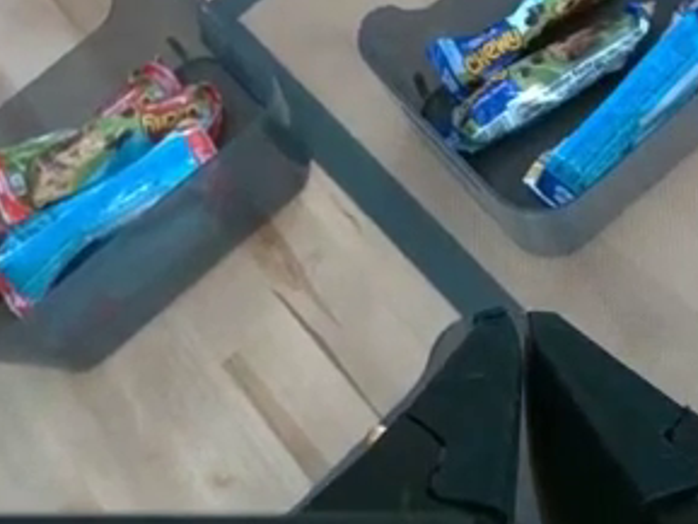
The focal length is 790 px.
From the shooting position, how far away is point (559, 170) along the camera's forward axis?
14.94 inches

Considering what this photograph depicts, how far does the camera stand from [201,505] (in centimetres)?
40.0

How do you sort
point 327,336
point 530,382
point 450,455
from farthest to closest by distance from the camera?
point 327,336 → point 530,382 → point 450,455

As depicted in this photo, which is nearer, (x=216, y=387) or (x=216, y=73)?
(x=216, y=387)

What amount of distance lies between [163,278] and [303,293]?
0.07m

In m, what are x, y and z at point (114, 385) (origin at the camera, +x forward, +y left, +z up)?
(0.436, 0.120, -0.063)

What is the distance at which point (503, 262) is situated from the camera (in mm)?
394

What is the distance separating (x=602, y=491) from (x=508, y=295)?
1.058 feet

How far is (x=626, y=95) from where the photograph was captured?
374 millimetres

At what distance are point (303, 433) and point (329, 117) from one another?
6.90 inches

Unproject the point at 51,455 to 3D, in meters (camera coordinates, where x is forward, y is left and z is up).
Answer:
(0.433, 0.149, -0.098)

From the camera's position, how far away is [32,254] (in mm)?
426

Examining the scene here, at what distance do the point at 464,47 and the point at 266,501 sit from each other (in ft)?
0.81

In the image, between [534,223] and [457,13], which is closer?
[534,223]

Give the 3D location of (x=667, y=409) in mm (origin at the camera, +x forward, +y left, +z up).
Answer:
(74, -31, -14)

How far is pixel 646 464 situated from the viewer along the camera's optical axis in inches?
2.54

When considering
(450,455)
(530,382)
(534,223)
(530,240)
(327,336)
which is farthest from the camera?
(327,336)

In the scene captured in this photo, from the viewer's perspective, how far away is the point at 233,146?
1.227 ft

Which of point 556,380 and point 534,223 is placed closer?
point 556,380

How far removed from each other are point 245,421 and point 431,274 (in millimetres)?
118

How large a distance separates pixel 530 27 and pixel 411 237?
127 mm

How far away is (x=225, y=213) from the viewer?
1.359ft

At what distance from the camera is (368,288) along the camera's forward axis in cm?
41.2
